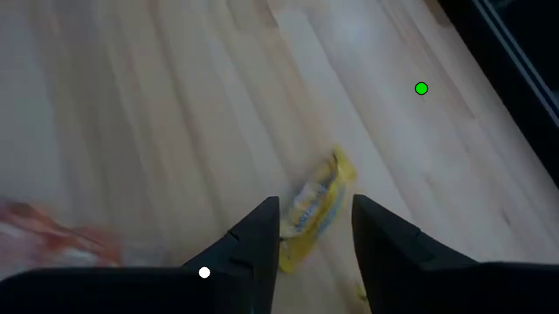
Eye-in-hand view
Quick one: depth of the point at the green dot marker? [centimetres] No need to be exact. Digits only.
19

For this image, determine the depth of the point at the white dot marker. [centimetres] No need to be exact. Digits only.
4

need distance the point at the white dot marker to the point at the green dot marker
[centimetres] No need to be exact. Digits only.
19

